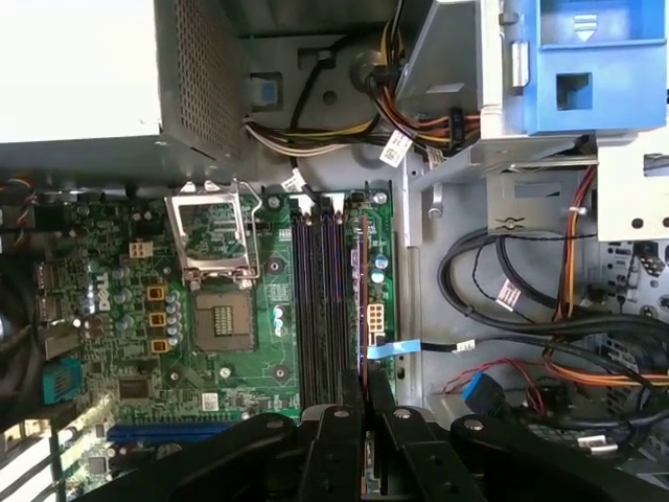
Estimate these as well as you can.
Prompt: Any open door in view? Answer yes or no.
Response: No

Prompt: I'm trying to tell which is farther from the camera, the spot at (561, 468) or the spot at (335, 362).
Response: The spot at (335, 362)

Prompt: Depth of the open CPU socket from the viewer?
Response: Approximately 286 millimetres

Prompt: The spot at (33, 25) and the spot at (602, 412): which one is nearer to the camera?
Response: The spot at (33, 25)

